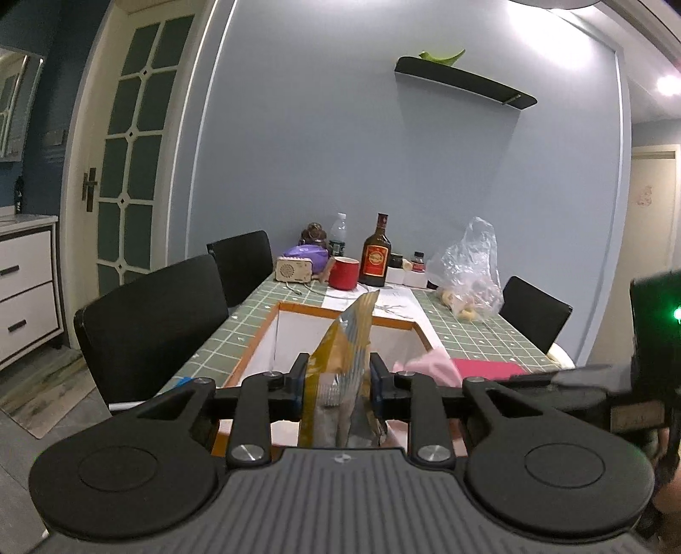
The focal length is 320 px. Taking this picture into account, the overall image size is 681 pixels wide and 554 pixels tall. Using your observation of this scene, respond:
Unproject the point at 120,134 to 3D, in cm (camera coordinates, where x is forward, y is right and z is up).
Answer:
(125.3, -118.4, 80.1)

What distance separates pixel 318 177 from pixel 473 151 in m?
0.65

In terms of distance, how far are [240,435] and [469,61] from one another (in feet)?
4.96

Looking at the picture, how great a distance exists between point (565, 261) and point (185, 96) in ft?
6.23

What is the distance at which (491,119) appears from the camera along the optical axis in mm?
1113

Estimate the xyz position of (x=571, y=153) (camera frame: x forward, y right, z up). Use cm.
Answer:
(112.4, 109.5, 62.7)

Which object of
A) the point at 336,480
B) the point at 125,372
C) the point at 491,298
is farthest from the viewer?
the point at 491,298

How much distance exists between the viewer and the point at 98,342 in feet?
0.92

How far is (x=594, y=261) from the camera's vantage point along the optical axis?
1.26m

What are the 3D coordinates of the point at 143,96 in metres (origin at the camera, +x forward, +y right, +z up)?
(1.196, -1.030, 0.980)

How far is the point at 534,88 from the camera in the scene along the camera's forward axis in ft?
3.46

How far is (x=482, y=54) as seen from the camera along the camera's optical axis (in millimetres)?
1029

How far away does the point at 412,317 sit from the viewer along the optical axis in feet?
2.81

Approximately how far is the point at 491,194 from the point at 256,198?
97.2 cm

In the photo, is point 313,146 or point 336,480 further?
point 313,146

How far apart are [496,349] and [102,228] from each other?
1908 millimetres

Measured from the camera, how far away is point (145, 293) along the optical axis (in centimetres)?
44.2

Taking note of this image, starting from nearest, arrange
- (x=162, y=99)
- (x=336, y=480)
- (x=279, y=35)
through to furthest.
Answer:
(x=336, y=480) < (x=279, y=35) < (x=162, y=99)

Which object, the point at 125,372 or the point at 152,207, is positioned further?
the point at 152,207

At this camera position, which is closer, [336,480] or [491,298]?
[336,480]

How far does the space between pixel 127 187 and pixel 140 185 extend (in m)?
0.09

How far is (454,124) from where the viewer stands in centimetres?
112.8

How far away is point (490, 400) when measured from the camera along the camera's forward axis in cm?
8.1
